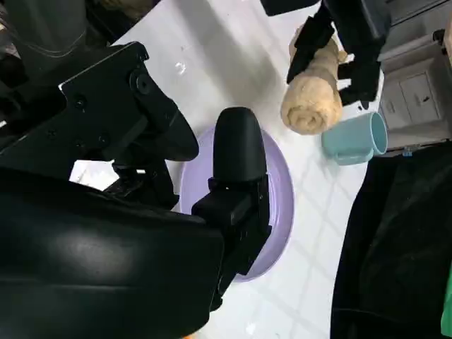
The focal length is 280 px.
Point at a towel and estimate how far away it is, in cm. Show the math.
Location: (311, 107)
Edges: (300, 74), (342, 110)
Span in pixels = sqrt((342 - 300)^2 + (110 - 74)^2) = 55 px
Actual span ≈ 6.5 cm
Depth = focal length * actual span / span in pixels = 280 * 6.5 / 55 = 33.1 cm
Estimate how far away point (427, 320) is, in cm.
61.8
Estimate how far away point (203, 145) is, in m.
0.326
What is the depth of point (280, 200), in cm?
39.0
